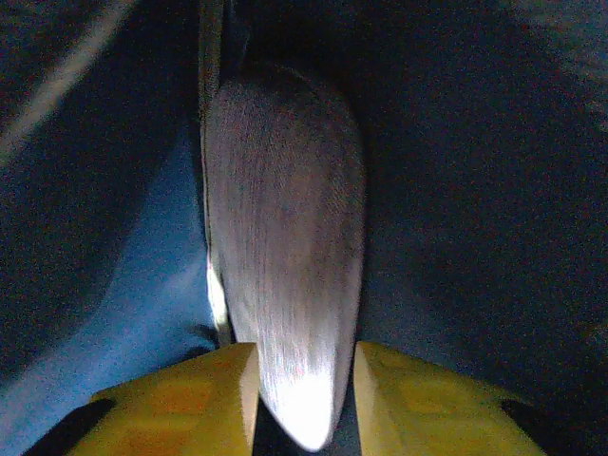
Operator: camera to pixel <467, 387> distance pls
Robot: Looks like 68 mm.
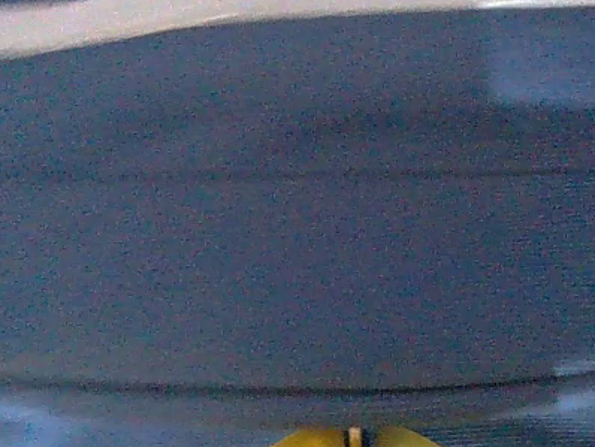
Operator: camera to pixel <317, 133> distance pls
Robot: Looks like 108 mm.
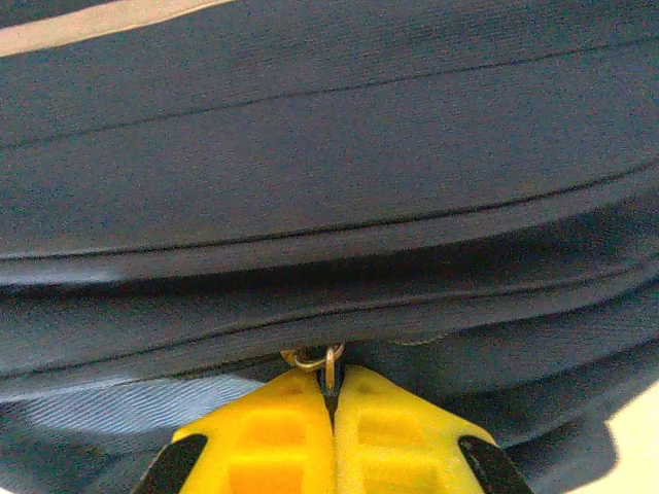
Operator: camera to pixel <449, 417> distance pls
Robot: Looks like 69 mm.
